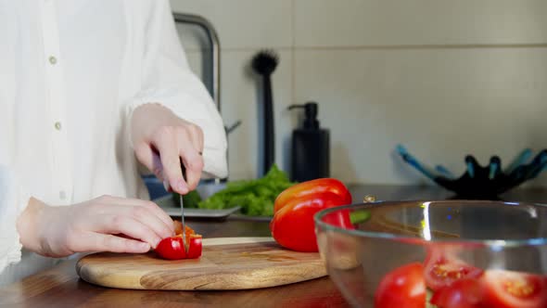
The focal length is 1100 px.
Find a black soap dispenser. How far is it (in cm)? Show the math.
Location: (310, 147)
Edge pixels: (310, 102), (310, 179)
Span in the image = 179 - 102 = 77 px
Real span: about 16.0 cm
Distance = focal length * real span / span in the image = 1100 * 16.0 / 77 = 228.6 cm
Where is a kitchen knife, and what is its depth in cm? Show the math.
Location: (183, 210)
Edge pixels: (181, 160), (185, 252)
Span in the image = sqrt((185 - 181)^2 + (252 - 160)^2) = 92 px
Real span: about 12.2 cm
Distance = focal length * real span / span in the image = 1100 * 12.2 / 92 = 145.9 cm
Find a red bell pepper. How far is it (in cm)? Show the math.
Location: (303, 212)
Edge pixels: (273, 237), (343, 185)
Span in the image = sqrt((343 - 273)^2 + (237 - 185)^2) = 87 px
Real span: about 10.8 cm
Distance = focal length * real span / span in the image = 1100 * 10.8 / 87 = 136.6 cm
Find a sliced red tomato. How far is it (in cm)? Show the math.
Location: (446, 268)
Edge pixels: (425, 264), (481, 274)
Span in the image = sqrt((481 - 425)^2 + (274 - 264)^2) = 57 px
Real span: about 5.1 cm
Distance = focal length * real span / span in the image = 1100 * 5.1 / 57 = 98.4 cm
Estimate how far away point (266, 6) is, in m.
2.369
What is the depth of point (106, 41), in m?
1.689
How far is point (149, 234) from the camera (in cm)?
127.6
